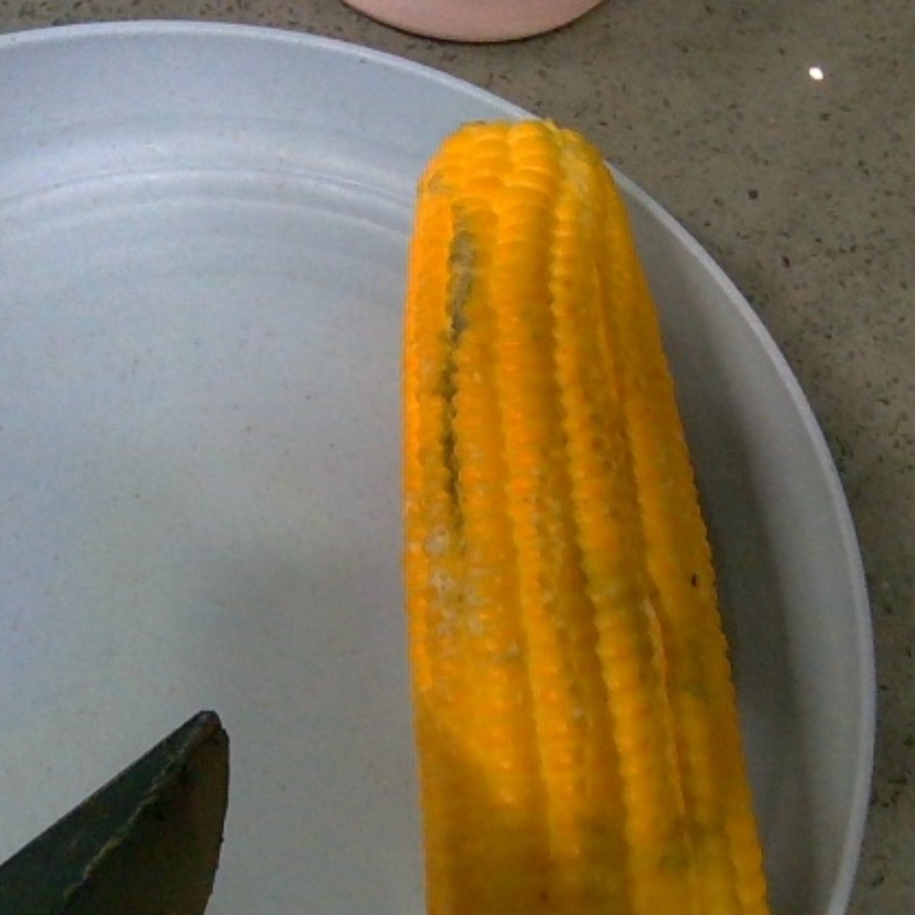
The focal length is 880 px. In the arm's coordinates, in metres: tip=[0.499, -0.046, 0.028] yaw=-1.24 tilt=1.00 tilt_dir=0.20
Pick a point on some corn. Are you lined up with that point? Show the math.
Corn: pixel (569, 617)
Going straight down, the gripper lands at: (551, 758)
Error right in the image ≈ 0.002 m
Error up in the image ≈ 0.018 m
Image right, in the arm's axes = (cos(yaw), sin(yaw)) = (cos(-1.24), sin(-1.24)) = (0.325, -0.946)
Image up, in the arm's axes = (-sin(yaw), cos(yaw)) = (0.946, 0.325)
Move = error right × image right + error up × image up = 0.002 × (0.325, -0.946) + 0.018 × (0.946, 0.325) = (0.018, 0.004) m
New position = tip + move = (0.499, -0.046) + (0.018, 0.004) = (0.517, -0.042) m
Distance to move = √(0.018² + 0.004²) = 0.018 m
Lined up (within 0.02 m)? 0.018 < 0.02, so yes
